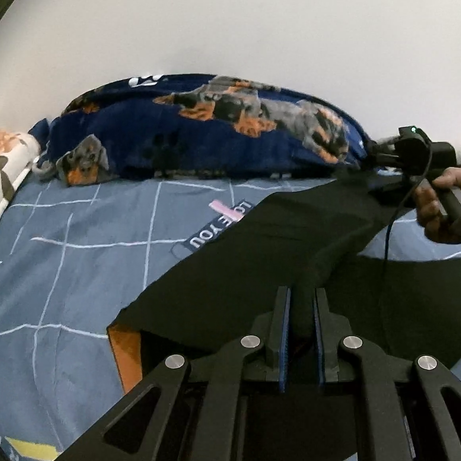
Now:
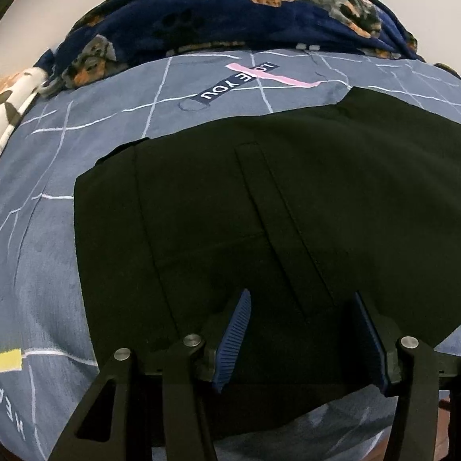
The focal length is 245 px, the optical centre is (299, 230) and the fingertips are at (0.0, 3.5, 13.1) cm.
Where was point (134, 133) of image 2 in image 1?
[135, 280]
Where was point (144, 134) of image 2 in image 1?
[145, 283]
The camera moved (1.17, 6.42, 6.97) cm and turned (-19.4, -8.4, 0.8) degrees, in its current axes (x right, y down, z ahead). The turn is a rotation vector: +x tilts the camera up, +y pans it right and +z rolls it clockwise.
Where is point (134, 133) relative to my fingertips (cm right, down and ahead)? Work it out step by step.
Same point in image 1: (135, 280)
Lens distortion: too large to triangulate
Depth ≈ 17.7 cm
Right of the camera ≈ -15.4 cm
Down from the camera ≈ -9.0 cm
From the fingertips = (right, down, depth) - fingertips = (-15.4, -9.0, 17.7) - (0.0, 3.5, 13.1) = (-15.4, -12.5, 4.6) cm
Between the fingers? no
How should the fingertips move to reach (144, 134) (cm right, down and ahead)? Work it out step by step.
Same point in image 1: (145, 283)
Lens distortion: too large to triangulate
Depth ≈ 17.9 cm
Right of the camera ≈ -14.3 cm
Down from the camera ≈ -8.8 cm
From the fingertips = (right, down, depth) - fingertips = (-14.3, -8.8, 17.9) - (0.0, 3.5, 13.1) = (-14.3, -12.3, 4.8) cm
Between the fingers? no
